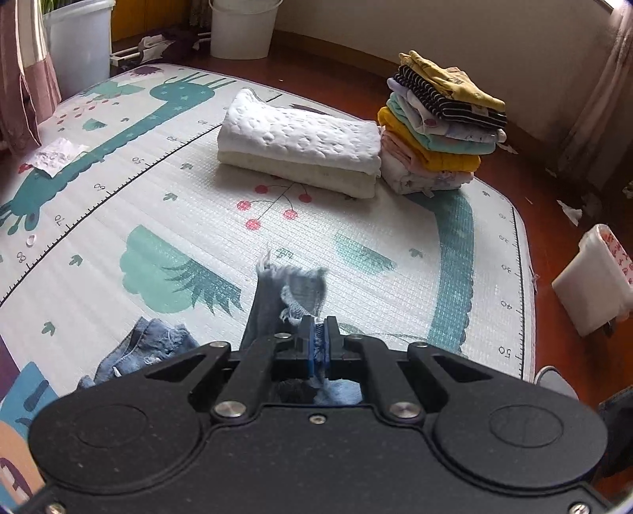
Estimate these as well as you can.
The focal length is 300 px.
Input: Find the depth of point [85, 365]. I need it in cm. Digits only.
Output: 24.5
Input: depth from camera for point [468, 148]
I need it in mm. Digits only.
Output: 490
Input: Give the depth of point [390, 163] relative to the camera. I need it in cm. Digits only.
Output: 54.4
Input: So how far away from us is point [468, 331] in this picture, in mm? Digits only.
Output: 401
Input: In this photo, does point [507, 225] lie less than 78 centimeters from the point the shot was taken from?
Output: Yes
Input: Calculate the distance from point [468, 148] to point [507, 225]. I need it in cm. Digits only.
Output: 25.4
